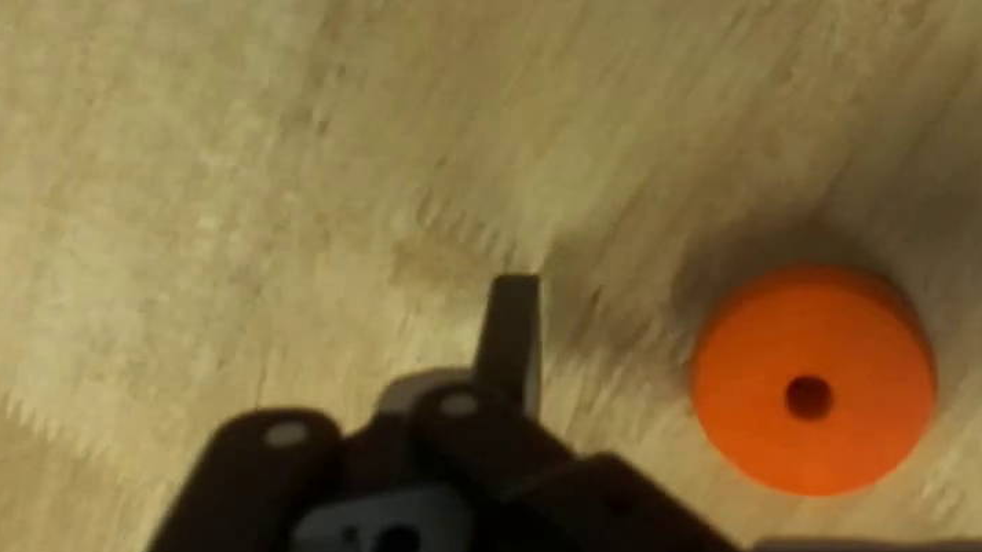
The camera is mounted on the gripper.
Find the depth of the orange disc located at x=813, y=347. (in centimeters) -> 15.1 centimeters.
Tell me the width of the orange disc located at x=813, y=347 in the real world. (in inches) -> 1.4 inches.
